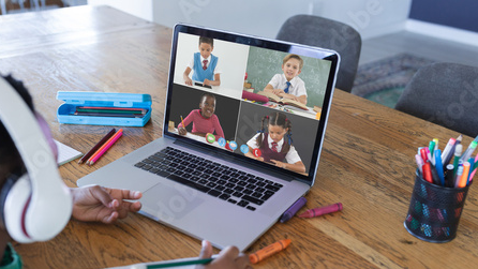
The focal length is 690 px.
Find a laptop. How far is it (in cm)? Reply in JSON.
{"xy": [232, 135], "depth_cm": 118.8}
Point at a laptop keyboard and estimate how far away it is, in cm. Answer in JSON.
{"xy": [210, 177], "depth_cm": 115.3}
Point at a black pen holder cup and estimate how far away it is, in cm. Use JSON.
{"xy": [434, 211], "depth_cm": 101.1}
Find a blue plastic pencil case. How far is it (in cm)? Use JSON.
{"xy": [103, 103], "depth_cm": 136.2}
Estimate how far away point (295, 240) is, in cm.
103.4
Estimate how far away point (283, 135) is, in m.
1.136
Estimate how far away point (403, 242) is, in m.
1.033
